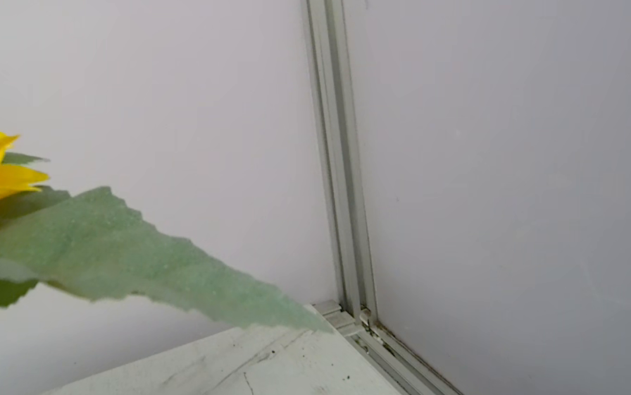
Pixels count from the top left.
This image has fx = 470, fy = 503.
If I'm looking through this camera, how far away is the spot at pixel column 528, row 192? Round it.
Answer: 35 centimeters
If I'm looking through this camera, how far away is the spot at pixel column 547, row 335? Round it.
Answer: 37 centimeters
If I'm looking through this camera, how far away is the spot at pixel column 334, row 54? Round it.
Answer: 50 centimeters
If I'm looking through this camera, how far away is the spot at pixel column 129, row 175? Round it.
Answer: 45 centimeters
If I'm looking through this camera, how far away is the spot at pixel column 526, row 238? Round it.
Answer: 36 centimeters
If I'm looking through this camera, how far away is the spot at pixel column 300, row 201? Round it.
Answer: 54 centimeters
